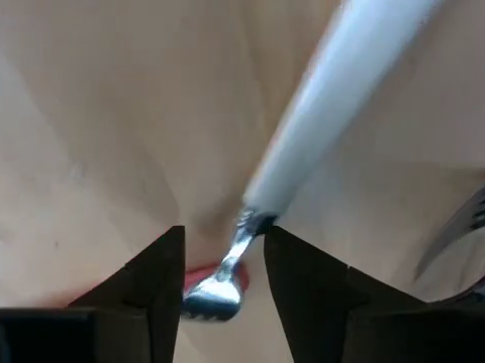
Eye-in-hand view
Put a dot at the midpoint of the red handle seen at (202, 274) and the white-handled utensil seen at (329, 101): is the white-handled utensil seen at (329, 101) to the dot's left or right?
right

From the camera's view, would pushing the red handle seen at (202, 274) on its right side make it slide toward the white-handled utensil seen at (329, 101)?
no

With view-space z negative in front of the camera, would the white-handled utensil seen at (329, 101) or the red handle seen at (202, 274) have a z of greater magnitude? Answer the white-handled utensil seen at (329, 101) or the red handle seen at (202, 274).
the red handle

